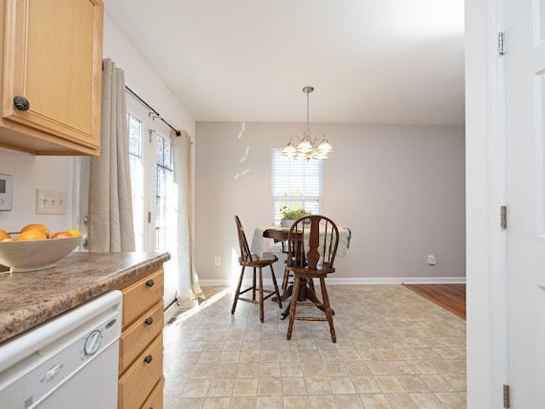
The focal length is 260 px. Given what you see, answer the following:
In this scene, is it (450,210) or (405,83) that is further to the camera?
(450,210)

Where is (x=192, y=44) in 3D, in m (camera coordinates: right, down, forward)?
(-0.68, -1.35, 2.18)

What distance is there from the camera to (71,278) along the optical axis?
783 mm

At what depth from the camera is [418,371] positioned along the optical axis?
180 centimetres

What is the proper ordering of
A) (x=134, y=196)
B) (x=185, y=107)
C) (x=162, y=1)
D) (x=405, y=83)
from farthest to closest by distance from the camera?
(x=185, y=107), (x=405, y=83), (x=134, y=196), (x=162, y=1)

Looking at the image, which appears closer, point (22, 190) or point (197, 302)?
point (22, 190)

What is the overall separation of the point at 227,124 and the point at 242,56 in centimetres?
172

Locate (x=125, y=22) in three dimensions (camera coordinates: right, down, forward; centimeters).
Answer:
(-109, -135, 192)

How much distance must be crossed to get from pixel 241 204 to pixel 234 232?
440 millimetres

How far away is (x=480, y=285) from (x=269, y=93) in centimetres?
272

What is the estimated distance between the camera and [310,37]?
2074mm

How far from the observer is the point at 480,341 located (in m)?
1.20

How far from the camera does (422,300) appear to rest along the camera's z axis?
10.7 feet

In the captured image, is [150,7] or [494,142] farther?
[150,7]

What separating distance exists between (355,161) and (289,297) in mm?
2309

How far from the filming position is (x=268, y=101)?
10.7ft

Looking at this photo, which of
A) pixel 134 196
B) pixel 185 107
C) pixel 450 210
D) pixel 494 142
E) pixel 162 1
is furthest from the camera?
pixel 450 210

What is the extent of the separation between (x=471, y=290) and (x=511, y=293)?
0.62 ft

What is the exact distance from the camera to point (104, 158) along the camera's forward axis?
155 centimetres

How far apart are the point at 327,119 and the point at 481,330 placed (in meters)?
3.29

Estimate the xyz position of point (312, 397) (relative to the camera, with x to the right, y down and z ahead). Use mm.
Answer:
(241, 1152, 1540)

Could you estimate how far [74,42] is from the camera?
105cm

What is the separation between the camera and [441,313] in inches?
111
